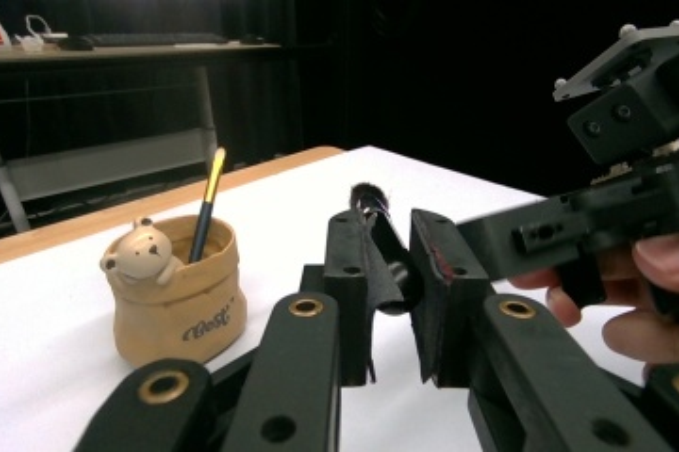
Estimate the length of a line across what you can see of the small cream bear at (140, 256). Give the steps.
Actual size ≈ 3.1 cm
Edges: (121, 239), (166, 279)
Size in the image = sqrt((166 - 121)^2 + (279 - 239)^2) = 60 px
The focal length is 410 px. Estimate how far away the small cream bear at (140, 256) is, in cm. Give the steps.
Depth = focal length * actual size / size in the image = 410 * 3.1 / 60 = 21.2 cm
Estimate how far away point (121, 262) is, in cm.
20.7
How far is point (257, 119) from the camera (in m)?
2.344
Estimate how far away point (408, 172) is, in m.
0.589
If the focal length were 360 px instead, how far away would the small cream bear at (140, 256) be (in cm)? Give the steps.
Depth = focal length * actual size / size in the image = 360 * 3.1 / 60 = 18.6 cm
